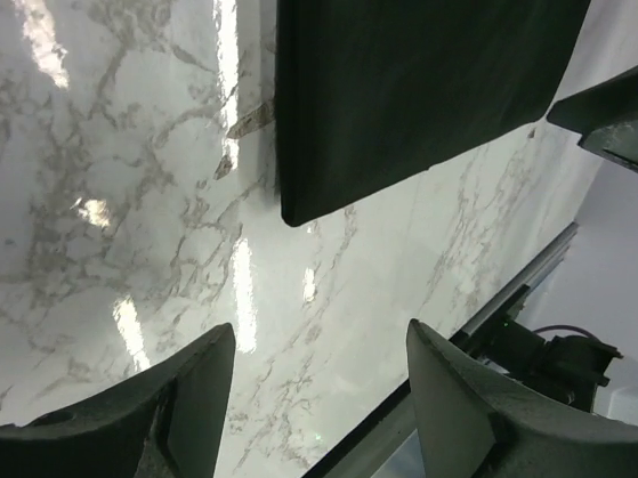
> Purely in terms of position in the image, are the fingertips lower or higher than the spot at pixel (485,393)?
Higher.
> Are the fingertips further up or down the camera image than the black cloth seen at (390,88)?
Down.
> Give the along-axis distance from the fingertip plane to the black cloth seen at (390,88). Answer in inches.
3.4 inches.
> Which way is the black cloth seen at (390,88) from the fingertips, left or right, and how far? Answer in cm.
Right by 2.8 centimetres.
